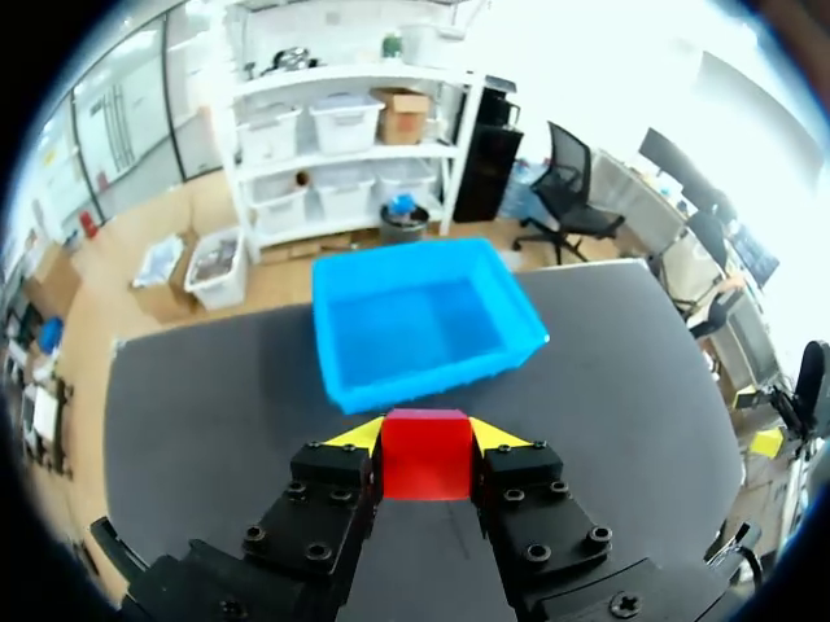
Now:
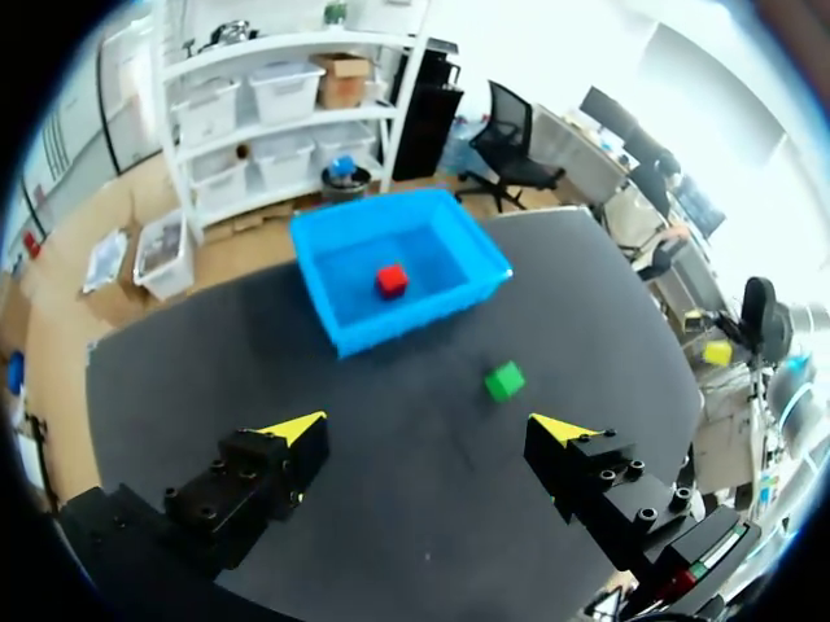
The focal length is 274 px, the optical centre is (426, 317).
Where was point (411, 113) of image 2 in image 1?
[472, 153]
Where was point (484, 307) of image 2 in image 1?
[516, 375]
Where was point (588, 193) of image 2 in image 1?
[647, 242]
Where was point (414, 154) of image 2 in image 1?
[475, 197]
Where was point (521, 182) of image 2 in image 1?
[581, 230]
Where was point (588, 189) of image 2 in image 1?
[647, 238]
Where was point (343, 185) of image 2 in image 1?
[400, 224]
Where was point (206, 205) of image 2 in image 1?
[265, 226]
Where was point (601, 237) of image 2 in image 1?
[657, 295]
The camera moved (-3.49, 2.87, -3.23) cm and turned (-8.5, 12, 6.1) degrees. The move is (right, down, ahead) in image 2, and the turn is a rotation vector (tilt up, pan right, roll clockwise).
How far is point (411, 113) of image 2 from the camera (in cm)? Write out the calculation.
Same point in image 1: (472, 153)
Lens distortion: too large to triangulate
Depth ~ 122.3 cm
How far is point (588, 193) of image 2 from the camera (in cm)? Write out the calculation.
Same point in image 1: (647, 242)
Lens distortion: too large to triangulate
Depth ~ 208.4 cm
